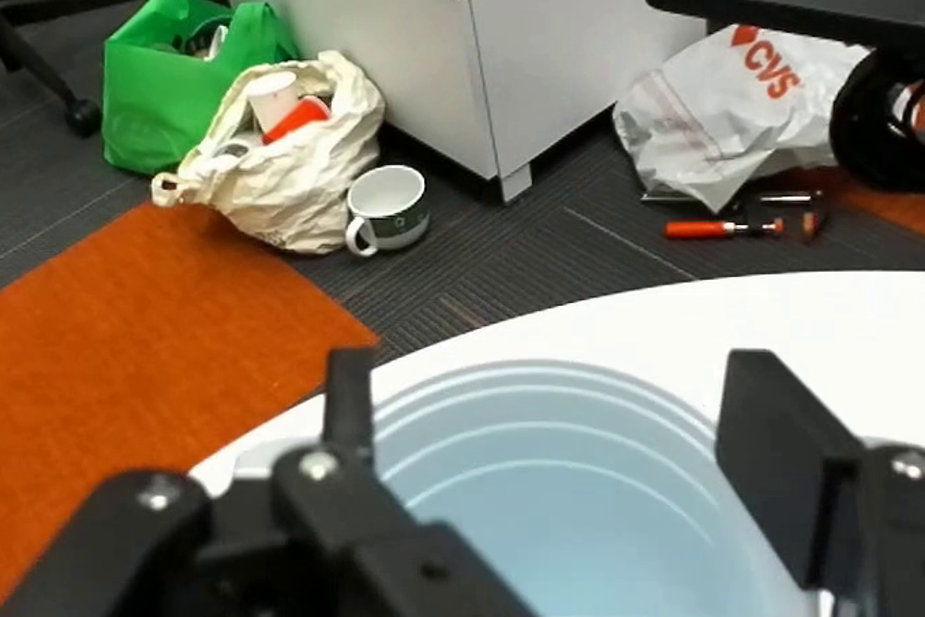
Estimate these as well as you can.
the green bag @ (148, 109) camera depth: 161 centimetres
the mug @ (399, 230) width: 11 centimetres
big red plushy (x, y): no big red plushy in this image
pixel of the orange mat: (27, 411)
